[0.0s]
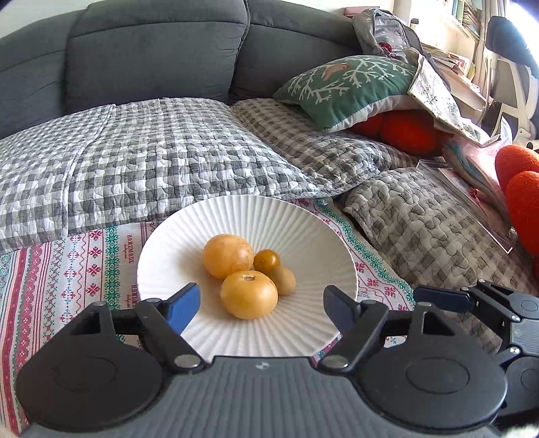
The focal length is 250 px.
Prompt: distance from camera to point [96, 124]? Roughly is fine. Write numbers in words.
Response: four hundred fifty-four millimetres

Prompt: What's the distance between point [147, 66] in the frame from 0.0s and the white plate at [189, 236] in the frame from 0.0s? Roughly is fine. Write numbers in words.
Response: six hundred twenty-four millimetres

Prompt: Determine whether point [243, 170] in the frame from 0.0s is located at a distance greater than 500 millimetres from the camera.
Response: no

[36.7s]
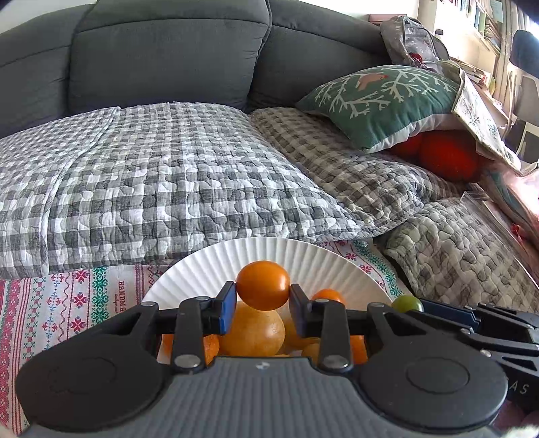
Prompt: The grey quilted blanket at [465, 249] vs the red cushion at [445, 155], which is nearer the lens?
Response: the grey quilted blanket

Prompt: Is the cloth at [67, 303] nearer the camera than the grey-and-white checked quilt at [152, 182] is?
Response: yes

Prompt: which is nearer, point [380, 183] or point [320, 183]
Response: point [380, 183]

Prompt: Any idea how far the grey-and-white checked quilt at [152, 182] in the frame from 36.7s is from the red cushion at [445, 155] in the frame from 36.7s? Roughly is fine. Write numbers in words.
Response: five hundred seven millimetres

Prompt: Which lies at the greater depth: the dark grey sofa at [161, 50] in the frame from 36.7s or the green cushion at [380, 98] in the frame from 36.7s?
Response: the dark grey sofa

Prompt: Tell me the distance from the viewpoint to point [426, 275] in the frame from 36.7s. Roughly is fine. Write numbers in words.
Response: two hundred fifty-three millimetres

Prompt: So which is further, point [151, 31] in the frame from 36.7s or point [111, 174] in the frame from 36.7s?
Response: point [151, 31] in the frame from 36.7s

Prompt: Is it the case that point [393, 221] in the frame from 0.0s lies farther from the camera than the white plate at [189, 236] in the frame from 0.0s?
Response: yes

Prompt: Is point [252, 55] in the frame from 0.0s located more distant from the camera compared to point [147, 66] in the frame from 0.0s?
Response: yes

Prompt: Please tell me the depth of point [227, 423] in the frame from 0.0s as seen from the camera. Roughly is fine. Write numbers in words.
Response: forty millimetres

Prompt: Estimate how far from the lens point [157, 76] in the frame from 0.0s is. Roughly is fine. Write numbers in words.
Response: five hundred eighty-nine millimetres

